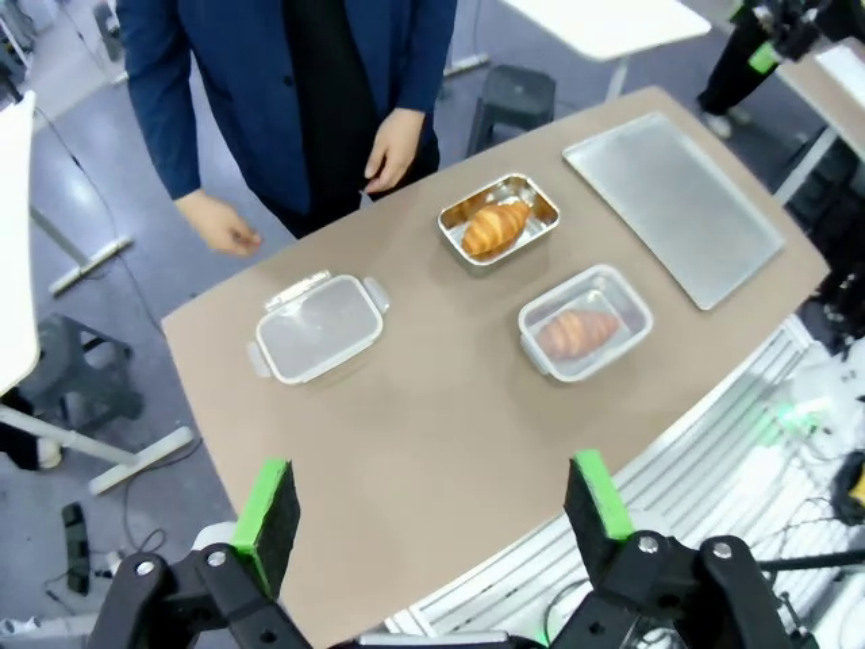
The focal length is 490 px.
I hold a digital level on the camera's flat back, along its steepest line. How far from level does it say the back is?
24°

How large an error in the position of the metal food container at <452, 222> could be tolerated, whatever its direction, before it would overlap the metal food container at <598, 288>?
0.083 m

